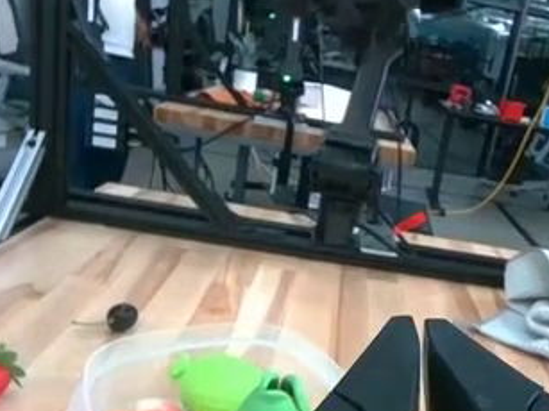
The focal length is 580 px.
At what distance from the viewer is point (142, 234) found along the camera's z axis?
765mm

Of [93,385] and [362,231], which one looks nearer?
[93,385]

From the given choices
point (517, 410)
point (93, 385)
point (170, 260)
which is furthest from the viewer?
point (170, 260)

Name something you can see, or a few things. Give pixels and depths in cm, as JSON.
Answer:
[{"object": "tupperware", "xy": [194, 399], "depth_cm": 37.9}]

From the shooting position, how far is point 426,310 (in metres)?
0.644

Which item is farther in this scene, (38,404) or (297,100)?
(297,100)

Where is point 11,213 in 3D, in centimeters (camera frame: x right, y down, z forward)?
(-28.9, 1.1, 71.3)

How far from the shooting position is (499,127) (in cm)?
418.8

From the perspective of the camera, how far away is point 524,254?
0.672m

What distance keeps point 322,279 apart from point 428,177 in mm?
3961

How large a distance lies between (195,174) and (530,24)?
4.052 m

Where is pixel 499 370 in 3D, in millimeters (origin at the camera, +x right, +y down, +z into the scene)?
(31, 23, 76)

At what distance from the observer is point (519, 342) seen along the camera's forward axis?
57.6cm

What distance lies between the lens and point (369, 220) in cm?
78.7

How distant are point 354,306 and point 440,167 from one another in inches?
152.31

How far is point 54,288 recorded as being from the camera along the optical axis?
23.55 inches

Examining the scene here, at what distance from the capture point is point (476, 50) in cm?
421.8

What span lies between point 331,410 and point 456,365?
0.074 ft
